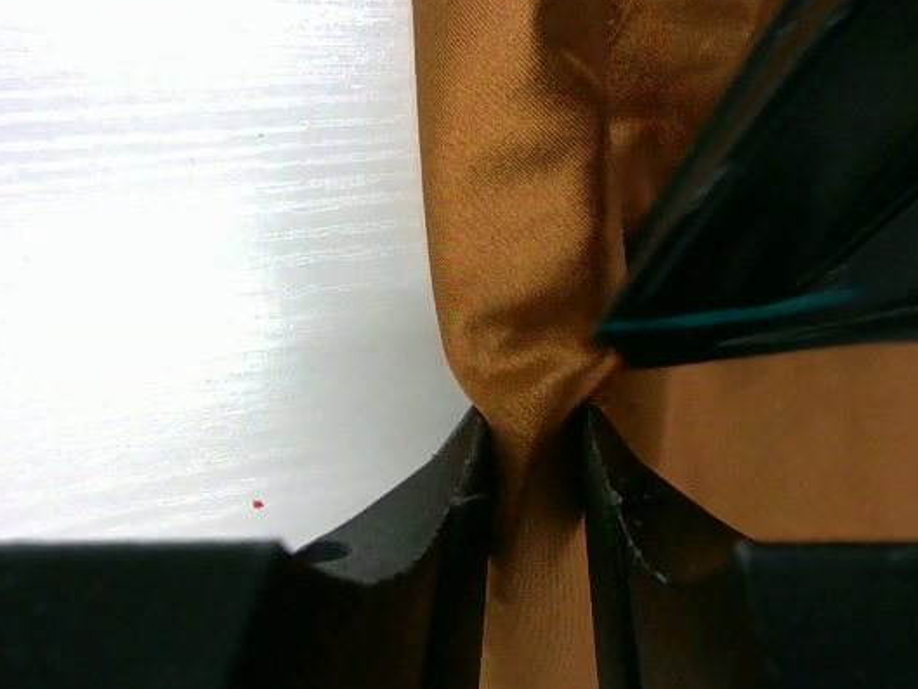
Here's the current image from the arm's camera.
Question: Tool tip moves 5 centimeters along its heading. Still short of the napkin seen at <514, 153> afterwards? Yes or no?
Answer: No

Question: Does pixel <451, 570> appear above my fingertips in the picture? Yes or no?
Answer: No

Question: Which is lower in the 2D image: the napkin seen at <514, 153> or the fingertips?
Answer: The fingertips

